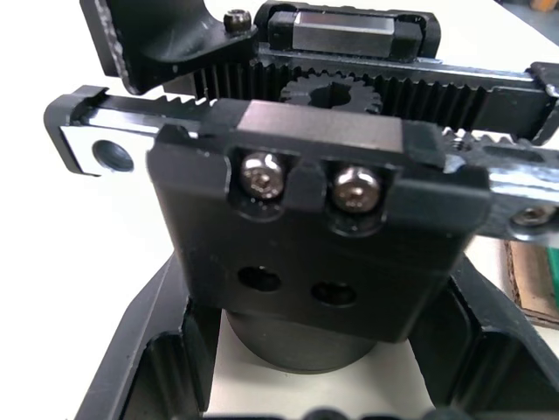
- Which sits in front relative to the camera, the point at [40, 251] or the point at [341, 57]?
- the point at [341, 57]
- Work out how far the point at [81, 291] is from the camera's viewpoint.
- around 9.5 centimeters
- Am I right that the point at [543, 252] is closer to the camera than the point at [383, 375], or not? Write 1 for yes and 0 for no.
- 0
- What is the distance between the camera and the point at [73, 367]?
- around 8.1 centimeters
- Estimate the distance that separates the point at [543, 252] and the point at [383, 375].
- around 6.5 centimeters
